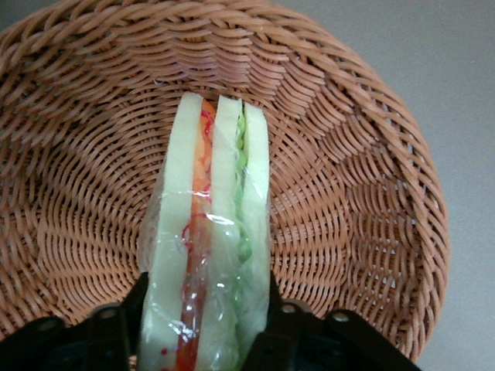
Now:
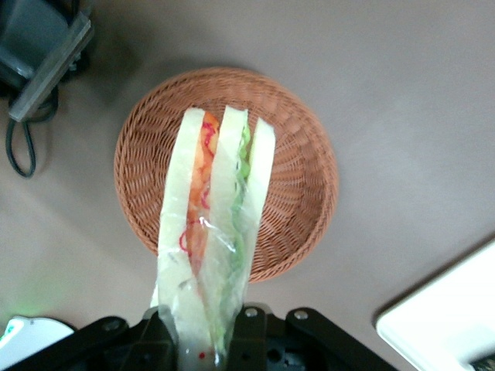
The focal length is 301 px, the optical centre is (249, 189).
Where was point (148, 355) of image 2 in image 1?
on the gripper
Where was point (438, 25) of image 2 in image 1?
out of view
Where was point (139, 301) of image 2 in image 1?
out of view
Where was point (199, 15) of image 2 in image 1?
out of view
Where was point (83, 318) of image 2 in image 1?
out of view
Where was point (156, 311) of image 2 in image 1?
on the gripper
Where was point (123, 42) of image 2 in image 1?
out of view
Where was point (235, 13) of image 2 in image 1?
out of view
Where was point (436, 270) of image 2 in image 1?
out of view
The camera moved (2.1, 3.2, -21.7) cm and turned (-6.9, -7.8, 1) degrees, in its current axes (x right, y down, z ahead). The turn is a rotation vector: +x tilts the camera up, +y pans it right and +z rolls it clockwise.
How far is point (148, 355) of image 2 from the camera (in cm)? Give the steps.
Match in image 1: it moves with the camera, so can't triangulate
Estimated depth ≈ 8.4 cm
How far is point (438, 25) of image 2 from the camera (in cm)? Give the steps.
Match in image 1: out of view, so can't triangulate
Estimated depth ≈ 34.7 cm
